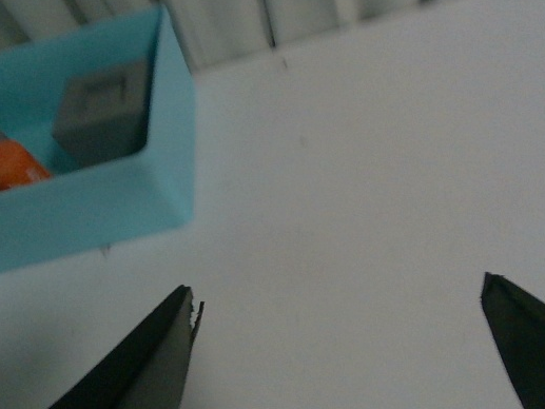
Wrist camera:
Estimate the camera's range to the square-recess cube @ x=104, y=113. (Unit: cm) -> It's 39.2 centimeters away.
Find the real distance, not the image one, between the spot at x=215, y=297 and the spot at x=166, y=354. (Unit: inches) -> approx 10.7 inches
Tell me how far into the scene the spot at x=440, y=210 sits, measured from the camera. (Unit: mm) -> It's 343 millimeters away.
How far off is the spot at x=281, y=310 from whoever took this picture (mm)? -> It's 328 millimeters away.
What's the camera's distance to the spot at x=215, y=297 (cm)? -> 35.0 centimeters from the camera.
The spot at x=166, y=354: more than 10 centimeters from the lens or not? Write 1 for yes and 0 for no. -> 0
